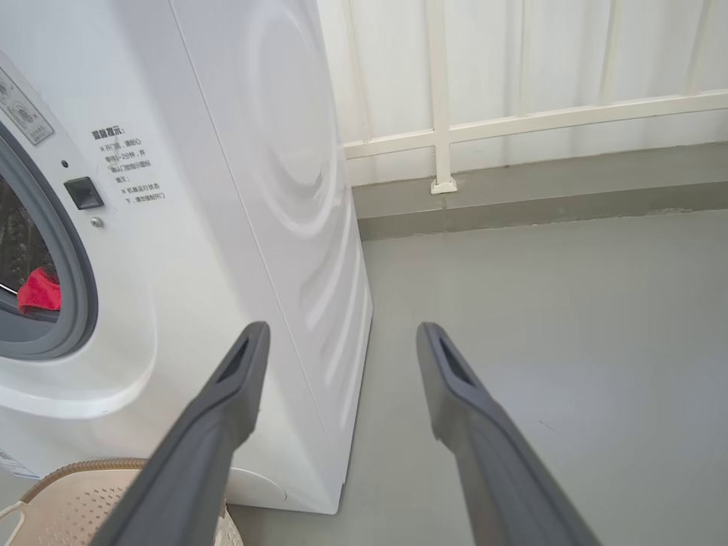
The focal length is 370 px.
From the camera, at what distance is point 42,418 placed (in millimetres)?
412

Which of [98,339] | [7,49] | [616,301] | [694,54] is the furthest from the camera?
[694,54]

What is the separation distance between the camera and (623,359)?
0.638 metres

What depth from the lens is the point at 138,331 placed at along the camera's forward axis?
0.323 meters

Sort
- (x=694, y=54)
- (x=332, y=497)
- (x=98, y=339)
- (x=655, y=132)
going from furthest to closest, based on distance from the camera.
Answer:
(x=655, y=132) > (x=694, y=54) > (x=332, y=497) > (x=98, y=339)

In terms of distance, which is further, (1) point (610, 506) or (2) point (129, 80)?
(1) point (610, 506)

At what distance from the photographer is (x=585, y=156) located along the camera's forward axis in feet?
3.959

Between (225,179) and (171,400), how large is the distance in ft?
0.765

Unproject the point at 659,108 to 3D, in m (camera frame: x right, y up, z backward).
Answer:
(0.733, 0.408, -0.998)

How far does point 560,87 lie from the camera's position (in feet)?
3.444

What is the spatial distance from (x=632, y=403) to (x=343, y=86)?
1028mm

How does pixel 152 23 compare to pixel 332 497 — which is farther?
pixel 332 497

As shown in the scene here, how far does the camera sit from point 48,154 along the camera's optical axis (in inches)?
9.44

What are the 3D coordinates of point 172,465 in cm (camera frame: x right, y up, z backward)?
(-3.2, -3.2, -5.7)

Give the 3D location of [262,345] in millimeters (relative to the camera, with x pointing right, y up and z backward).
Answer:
(-27, -19, -95)

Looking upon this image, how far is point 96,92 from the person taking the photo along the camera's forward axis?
0.196m

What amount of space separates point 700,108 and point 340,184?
96.6 centimetres

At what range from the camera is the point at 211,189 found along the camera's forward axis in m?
0.243

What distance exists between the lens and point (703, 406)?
542 mm

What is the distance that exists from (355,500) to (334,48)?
3.591 feet

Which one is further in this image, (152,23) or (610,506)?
(610,506)

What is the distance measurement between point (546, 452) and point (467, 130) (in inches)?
34.56

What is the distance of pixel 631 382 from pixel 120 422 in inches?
28.56
